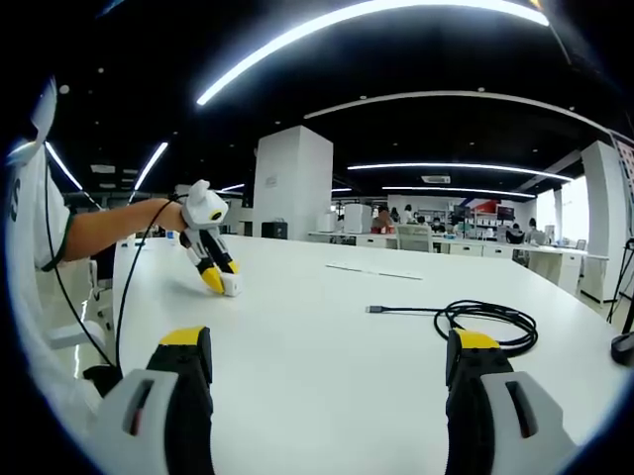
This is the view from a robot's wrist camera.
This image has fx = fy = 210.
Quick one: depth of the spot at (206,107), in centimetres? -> 241.9 centimetres
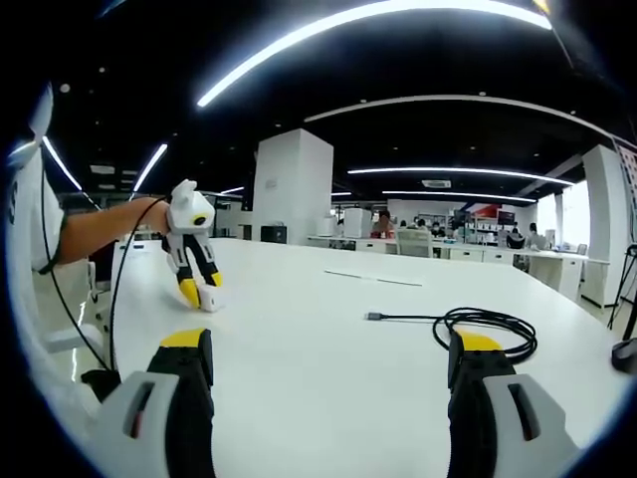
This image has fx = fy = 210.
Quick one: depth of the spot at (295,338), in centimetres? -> 24.1 centimetres
